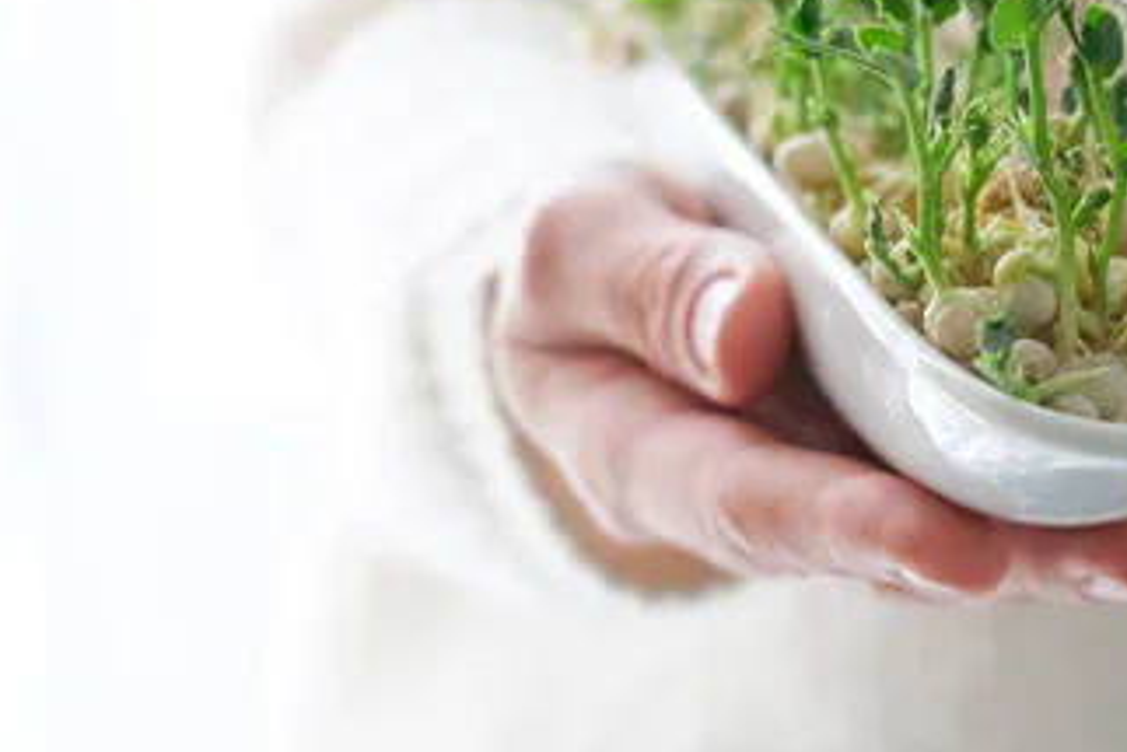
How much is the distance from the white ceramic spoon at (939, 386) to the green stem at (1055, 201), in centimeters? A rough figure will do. 4
